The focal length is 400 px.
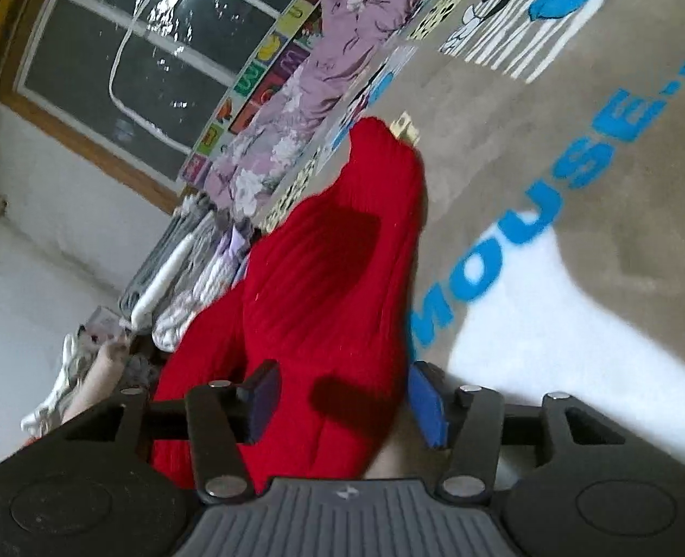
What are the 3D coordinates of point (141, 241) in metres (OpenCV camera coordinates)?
(-1.142, -0.206, 2.098)

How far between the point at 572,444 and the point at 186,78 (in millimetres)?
1985

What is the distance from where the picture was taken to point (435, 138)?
0.269 metres

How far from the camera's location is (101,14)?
4.665ft

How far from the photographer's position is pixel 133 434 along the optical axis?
6.8 centimetres

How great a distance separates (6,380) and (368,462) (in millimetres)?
2116

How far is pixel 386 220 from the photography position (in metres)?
0.226

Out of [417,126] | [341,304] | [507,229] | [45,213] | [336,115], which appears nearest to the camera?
[507,229]

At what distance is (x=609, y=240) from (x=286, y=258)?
149 mm

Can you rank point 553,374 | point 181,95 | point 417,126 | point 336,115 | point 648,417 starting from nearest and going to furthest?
point 648,417, point 553,374, point 417,126, point 336,115, point 181,95

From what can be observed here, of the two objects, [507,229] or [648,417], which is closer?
[648,417]

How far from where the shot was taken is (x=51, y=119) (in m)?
1.720

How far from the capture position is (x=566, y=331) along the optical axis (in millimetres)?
98

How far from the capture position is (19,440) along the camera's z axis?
49.76 inches

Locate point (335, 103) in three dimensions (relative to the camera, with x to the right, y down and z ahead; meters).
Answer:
(-0.024, -0.594, 1.284)

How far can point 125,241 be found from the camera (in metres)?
2.097

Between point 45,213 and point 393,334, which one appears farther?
point 45,213

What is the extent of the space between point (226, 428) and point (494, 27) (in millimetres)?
369

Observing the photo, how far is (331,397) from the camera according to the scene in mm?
152

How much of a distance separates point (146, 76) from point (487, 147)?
6.453 feet

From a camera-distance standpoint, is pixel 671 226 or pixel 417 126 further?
pixel 417 126

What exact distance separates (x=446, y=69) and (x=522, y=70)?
0.169m

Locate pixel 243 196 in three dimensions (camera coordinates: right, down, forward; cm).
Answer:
(-38.6, -32.1, 152.9)
